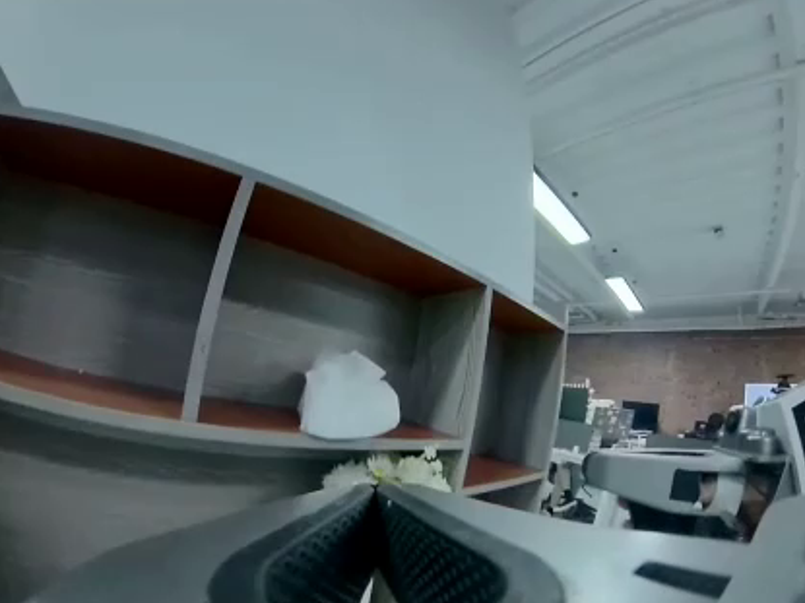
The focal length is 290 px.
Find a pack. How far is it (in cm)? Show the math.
Location: (352, 396)
Opposite edges: (344, 354), (351, 439)
Size in pixels = √((351 − 344)² + (439 − 354)²) = 85 px
Actual size ≈ 8.0 cm
Depth = focal length × actual size ÷ size in pixels = 290 × 8.0 ÷ 85 = 27.3 cm
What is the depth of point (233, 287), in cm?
32.4
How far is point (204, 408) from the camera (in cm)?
24.7
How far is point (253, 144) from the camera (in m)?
0.325
